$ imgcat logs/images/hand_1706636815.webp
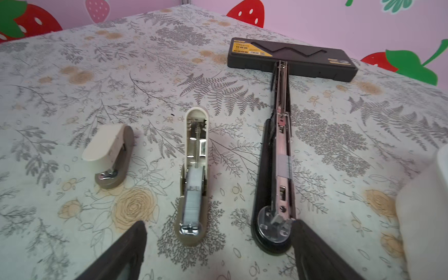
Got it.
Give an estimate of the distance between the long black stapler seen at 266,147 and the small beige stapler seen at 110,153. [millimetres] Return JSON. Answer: {"answer_mm": 166}
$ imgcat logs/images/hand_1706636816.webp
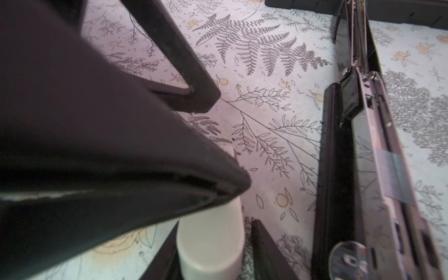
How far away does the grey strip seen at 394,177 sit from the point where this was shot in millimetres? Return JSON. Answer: {"answer_mm": 88}
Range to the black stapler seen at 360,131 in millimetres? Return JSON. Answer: {"answer_mm": 111}
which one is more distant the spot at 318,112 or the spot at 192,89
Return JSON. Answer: {"answer": "spot at 318,112"}
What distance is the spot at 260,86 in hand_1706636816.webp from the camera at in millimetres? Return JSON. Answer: {"answer_mm": 162}
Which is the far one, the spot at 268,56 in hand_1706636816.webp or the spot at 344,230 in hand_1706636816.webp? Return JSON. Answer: {"answer": "spot at 268,56 in hand_1706636816.webp"}
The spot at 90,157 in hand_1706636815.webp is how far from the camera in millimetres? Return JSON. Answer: {"answer_mm": 150}
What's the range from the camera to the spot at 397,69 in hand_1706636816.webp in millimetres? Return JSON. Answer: {"answer_mm": 180}
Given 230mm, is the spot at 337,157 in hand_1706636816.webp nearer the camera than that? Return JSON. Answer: {"answer": true}
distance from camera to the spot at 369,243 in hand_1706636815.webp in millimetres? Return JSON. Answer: {"answer_mm": 163}
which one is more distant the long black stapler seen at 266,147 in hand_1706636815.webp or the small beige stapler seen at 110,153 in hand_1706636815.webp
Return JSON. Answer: {"answer": "long black stapler"}
